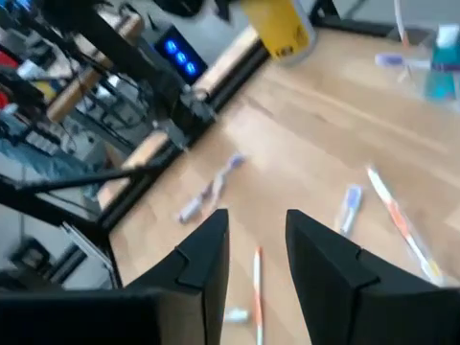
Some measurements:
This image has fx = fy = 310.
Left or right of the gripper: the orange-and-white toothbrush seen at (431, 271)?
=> right
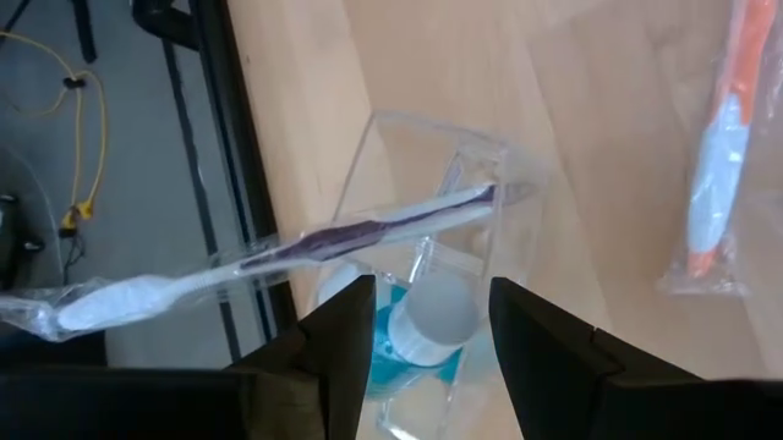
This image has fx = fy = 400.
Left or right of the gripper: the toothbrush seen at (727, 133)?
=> right
